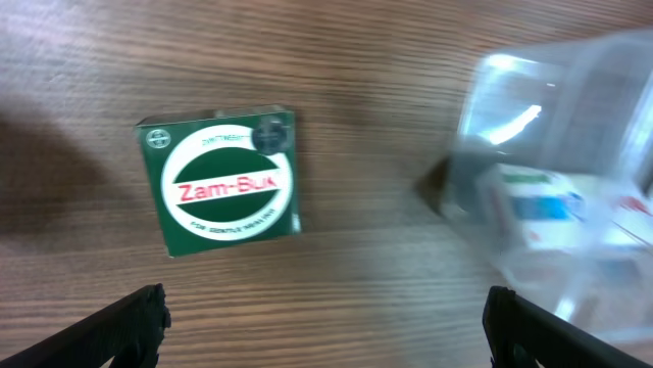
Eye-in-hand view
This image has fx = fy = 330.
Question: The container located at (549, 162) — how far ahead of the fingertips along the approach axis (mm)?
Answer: Close to 145 mm.

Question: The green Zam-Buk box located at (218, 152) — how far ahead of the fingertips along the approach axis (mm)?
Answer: Close to 64 mm.

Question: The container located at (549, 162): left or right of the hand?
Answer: The answer is right.

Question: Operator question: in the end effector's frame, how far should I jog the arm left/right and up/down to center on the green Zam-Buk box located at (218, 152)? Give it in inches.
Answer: Go 1.8 in left and 0.9 in up.

